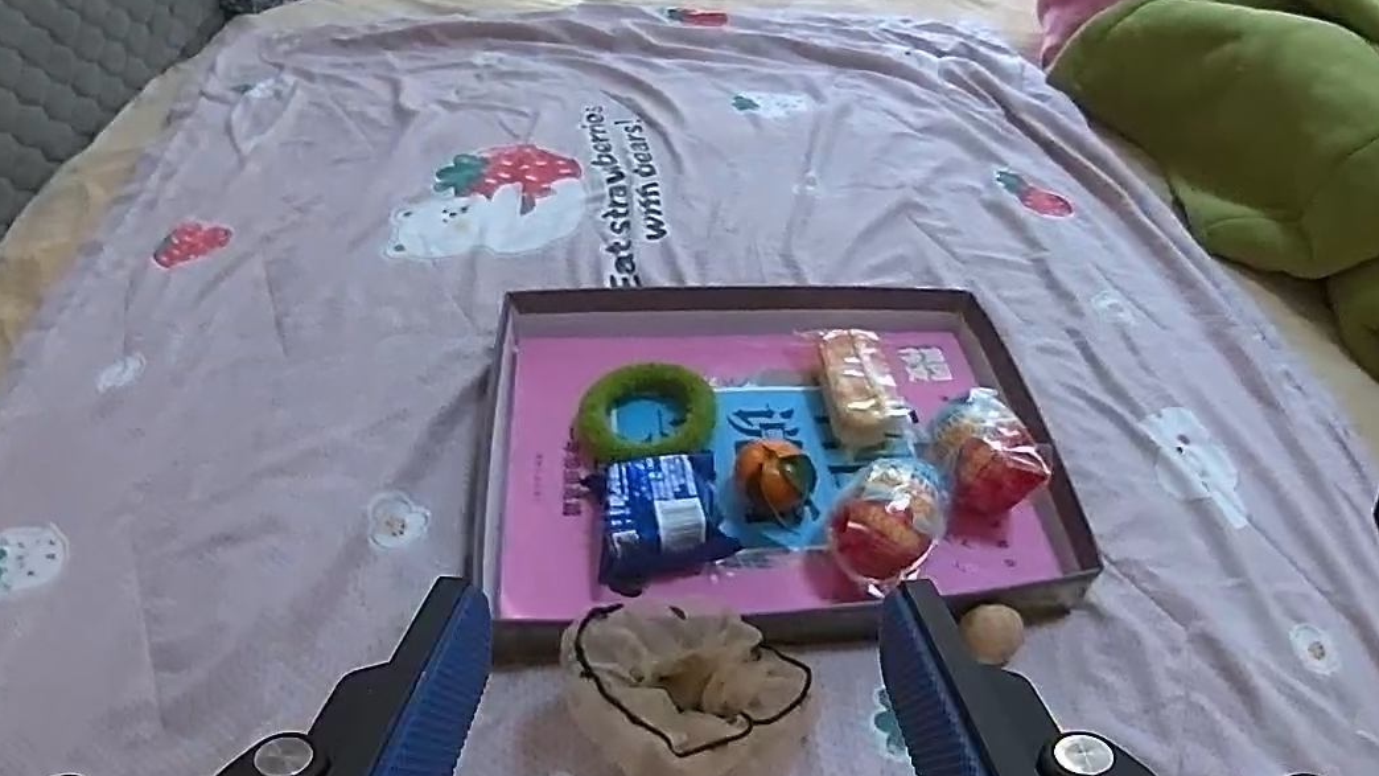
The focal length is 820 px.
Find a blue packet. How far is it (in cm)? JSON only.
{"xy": [657, 505], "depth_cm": 38.1}
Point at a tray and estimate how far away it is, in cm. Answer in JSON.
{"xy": [532, 529], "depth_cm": 39.6}
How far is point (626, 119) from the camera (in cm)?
70.1
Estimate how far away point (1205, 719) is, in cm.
31.7
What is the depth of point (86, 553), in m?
0.34
